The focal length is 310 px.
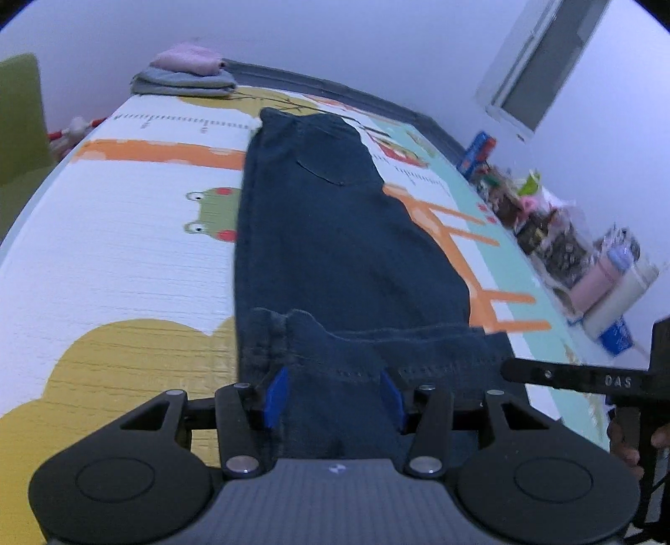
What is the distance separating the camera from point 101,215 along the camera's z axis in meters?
0.268

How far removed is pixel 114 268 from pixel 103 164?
21.0 cm

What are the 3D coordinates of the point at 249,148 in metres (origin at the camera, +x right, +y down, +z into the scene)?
(-0.132, -0.224, 0.431)

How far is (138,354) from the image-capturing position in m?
0.205

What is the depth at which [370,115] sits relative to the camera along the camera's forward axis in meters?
0.951

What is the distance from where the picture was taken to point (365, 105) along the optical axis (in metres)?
1.789

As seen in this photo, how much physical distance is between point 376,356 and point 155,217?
27.0cm

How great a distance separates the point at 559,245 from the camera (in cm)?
63.0

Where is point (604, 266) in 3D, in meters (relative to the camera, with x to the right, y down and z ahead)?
(0.605, -0.065, 0.513)

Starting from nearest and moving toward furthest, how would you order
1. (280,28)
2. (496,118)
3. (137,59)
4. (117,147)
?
1. (117,147)
2. (137,59)
3. (280,28)
4. (496,118)

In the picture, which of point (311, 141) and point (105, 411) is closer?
point (105, 411)

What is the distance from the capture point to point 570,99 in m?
1.060

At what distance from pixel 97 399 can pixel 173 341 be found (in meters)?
0.080

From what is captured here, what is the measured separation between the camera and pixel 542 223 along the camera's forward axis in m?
0.648

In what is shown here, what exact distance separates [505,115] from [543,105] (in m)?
0.281

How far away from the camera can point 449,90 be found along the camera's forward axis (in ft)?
5.838

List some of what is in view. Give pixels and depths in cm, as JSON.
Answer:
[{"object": "jeans", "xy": [343, 234], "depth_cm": 35.6}, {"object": "cartoon-printed mat", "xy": [117, 260], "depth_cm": 24.5}]

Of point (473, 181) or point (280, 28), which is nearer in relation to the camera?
point (473, 181)
